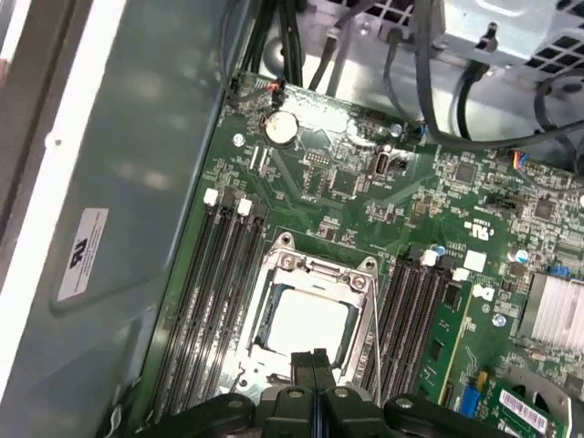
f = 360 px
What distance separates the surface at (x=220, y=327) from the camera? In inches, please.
8.9

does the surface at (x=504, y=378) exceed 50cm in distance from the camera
No

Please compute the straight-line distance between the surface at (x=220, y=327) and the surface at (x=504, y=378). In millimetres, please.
173

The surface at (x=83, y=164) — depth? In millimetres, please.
101

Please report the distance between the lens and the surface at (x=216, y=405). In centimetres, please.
10.1

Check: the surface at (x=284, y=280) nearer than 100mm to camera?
No

